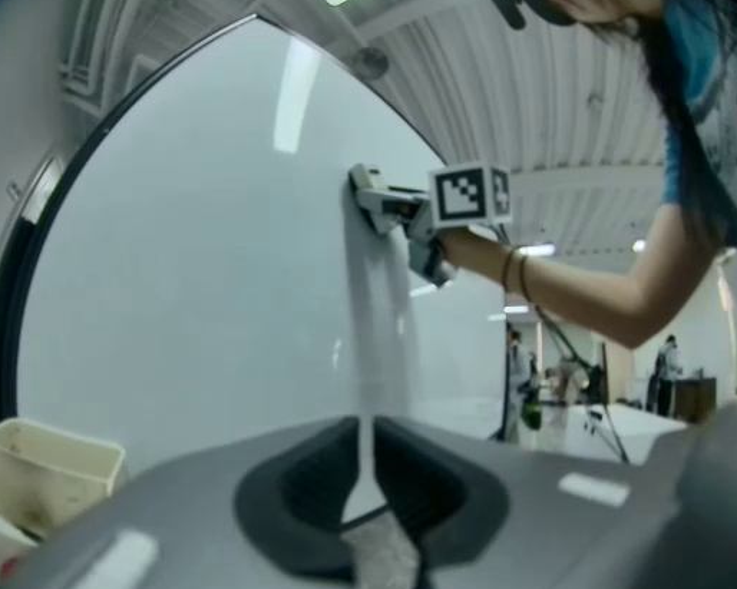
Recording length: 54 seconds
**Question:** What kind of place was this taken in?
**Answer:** It was taken indoors, in a room with a white ribbed ceiling and bright lights.

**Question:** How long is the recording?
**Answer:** The recording is 54 seconds long.

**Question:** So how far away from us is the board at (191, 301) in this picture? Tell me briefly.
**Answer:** Around 17 cm.

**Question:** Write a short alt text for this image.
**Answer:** Wide-angle view of a person using a hand-held gripper to press an object against a large white board.

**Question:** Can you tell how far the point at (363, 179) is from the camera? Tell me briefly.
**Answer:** Around 31 cm.

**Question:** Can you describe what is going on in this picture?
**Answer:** A person in a blue top reaches toward a large white board, holding a gripper device with a black-and-white marker cube on it. The gripper is pressing a block-like object against the board. Dark gripper fingers are at the bottom of the view, and other people can be seen in the background.

